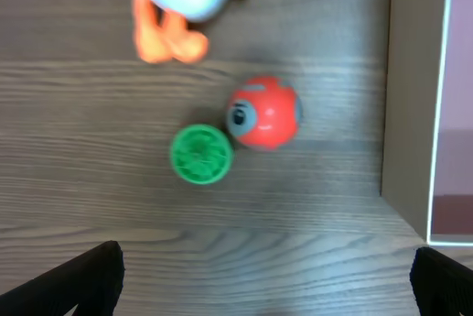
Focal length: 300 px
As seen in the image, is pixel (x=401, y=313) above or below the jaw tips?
Below.
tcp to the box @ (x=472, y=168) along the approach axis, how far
Around 6 inches.
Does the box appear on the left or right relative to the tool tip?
Right.
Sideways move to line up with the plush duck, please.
Left by 2 inches.
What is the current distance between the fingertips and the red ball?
Around 5 inches.
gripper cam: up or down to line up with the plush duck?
Up.
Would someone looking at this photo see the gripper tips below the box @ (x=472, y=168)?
Yes.
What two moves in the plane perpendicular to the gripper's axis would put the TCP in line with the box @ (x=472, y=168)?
Right by 7 inches / down by 2 inches.
